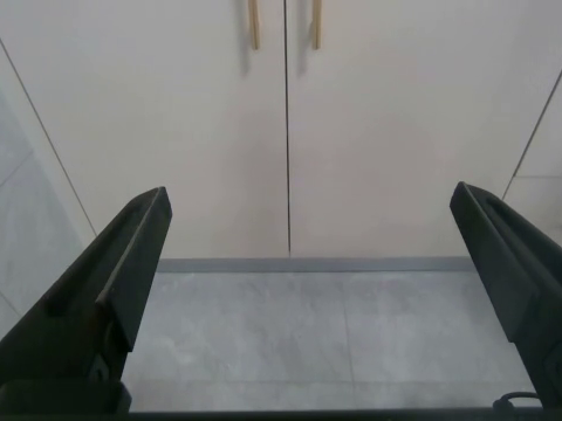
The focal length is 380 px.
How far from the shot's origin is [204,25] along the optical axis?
507 mm

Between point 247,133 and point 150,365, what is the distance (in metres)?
0.540

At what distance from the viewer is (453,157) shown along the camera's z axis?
0.663 meters

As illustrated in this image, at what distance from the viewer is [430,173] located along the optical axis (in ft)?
2.265

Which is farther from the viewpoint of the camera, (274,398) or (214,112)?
(274,398)

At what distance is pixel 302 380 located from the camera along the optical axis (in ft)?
2.568

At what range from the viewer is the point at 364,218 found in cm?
77.3

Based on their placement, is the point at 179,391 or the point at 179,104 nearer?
the point at 179,104

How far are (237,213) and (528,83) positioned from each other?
534 millimetres

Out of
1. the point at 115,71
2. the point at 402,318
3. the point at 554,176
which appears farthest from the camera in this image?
the point at 402,318

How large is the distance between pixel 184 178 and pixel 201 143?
0.086 metres

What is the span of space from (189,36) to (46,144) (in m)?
0.314

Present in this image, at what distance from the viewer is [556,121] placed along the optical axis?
614 mm

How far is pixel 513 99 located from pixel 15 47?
0.727 m

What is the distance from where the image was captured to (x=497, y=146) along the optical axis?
25.55 inches

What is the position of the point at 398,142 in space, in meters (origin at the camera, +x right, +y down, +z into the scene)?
(0.196, -0.115, 0.640)

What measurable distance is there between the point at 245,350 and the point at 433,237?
47.6cm

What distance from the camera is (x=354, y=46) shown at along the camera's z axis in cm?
52.9

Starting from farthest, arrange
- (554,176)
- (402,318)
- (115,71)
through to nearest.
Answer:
(402,318), (554,176), (115,71)

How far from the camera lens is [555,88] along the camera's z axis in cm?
57.4

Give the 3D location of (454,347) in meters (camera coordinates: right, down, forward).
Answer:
(0.376, 0.298, 0.819)

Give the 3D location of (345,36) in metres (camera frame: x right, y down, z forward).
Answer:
(0.088, -0.237, 0.520)

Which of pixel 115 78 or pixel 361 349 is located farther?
pixel 361 349
